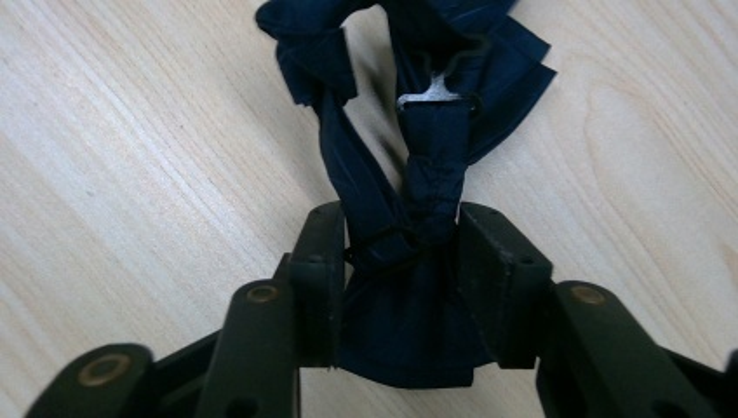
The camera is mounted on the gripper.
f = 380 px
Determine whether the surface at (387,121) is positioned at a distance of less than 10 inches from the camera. yes
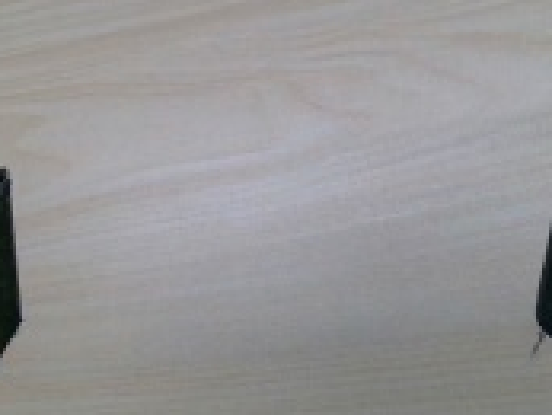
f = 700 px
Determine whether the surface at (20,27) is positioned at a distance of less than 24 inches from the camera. yes
